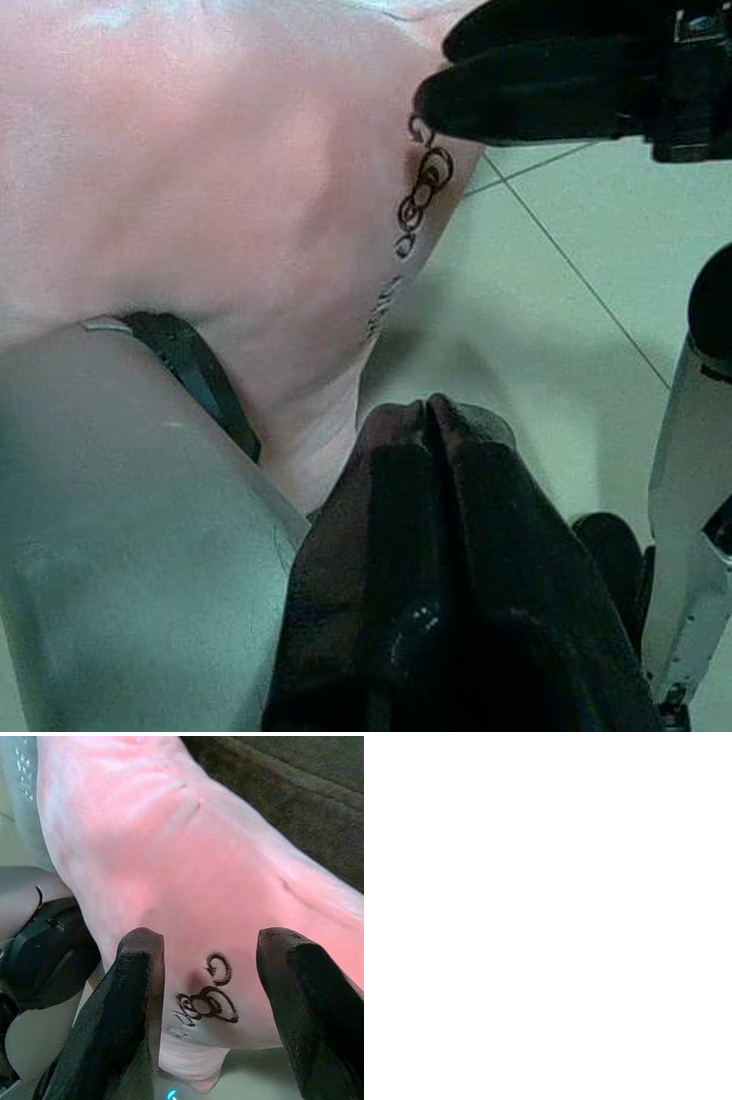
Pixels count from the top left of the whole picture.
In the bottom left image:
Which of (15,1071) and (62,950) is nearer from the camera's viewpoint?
(62,950)

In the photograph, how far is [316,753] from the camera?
132 millimetres

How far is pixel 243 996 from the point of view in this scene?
0.422ft

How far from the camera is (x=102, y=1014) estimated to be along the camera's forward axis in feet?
0.201

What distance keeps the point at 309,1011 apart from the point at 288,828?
4.51 inches

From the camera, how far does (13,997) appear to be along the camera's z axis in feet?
0.750

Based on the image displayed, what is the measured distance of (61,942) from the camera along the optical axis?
225mm

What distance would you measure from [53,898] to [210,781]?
150 millimetres

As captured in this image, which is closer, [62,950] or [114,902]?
[114,902]

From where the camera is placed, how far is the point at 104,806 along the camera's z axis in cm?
15.0

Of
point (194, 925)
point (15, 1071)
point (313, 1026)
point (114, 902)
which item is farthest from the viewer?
point (15, 1071)

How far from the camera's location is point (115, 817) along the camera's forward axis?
146mm

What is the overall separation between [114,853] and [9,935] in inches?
4.37

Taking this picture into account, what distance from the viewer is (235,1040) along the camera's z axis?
148 millimetres

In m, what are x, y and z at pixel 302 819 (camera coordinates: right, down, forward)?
(0.059, -0.048, 0.148)

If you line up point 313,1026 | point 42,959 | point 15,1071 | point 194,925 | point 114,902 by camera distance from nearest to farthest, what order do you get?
point 313,1026
point 194,925
point 114,902
point 42,959
point 15,1071

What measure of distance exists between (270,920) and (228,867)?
2.8 centimetres

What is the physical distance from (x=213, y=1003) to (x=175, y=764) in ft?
0.383

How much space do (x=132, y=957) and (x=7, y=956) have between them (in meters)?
0.175

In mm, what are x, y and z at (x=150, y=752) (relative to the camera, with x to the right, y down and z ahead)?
(-16, -83, 153)

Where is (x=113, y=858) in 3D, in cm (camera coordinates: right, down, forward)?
(-3.4, -2.9, 15.2)

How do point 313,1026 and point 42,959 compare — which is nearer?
point 313,1026

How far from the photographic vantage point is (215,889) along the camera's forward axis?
0.427 ft
